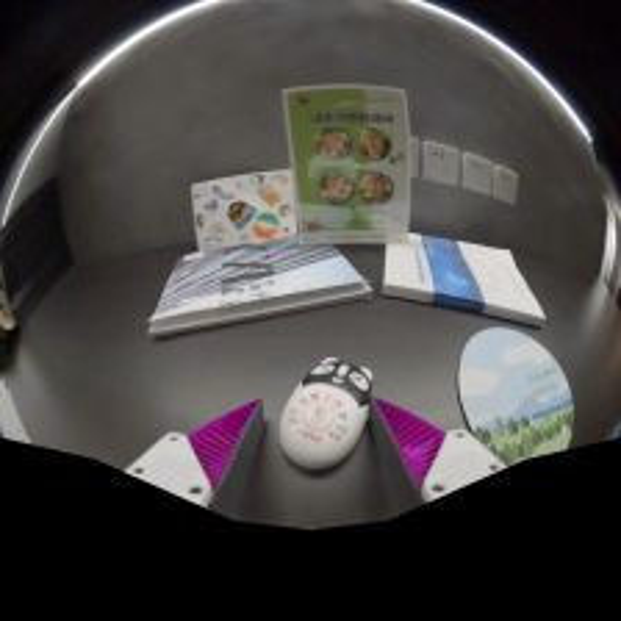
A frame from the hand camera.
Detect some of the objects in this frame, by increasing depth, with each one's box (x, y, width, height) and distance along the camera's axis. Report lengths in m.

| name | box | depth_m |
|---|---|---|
| white computer mouse | [280, 358, 91, 111] | 0.139 |
| green menu sign | [283, 86, 127, 158] | 0.339 |
| white book | [383, 233, 163, 91] | 0.344 |
| white book | [150, 238, 221, 100] | 0.356 |
| white wall socket | [424, 141, 36, 45] | 0.389 |
| white wall socket | [463, 152, 30, 42] | 0.389 |

